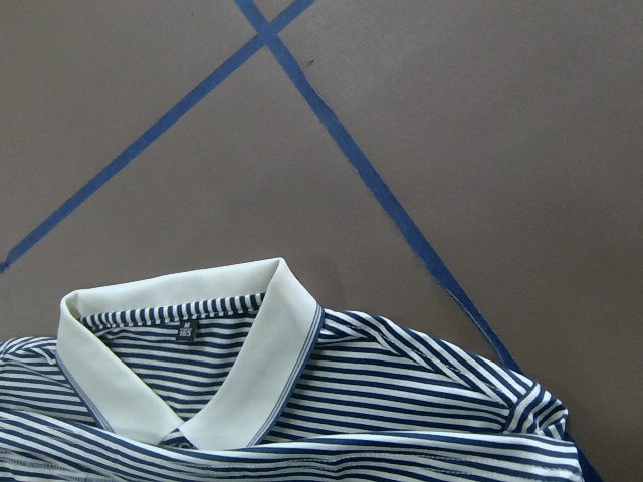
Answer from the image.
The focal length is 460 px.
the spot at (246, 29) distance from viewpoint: 0.314 m.
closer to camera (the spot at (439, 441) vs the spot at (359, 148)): The spot at (439, 441).
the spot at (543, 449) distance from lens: 0.219 m.
